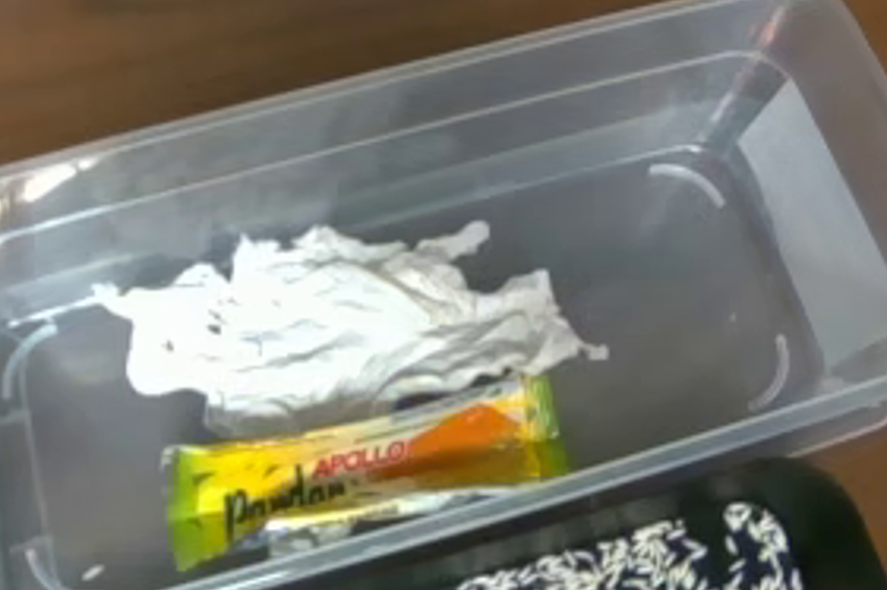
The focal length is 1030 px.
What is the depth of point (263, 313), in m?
0.368
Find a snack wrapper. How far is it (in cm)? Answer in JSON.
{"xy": [257, 490], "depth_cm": 33.8}
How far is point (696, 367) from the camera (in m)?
0.377
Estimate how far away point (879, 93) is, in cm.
31.1
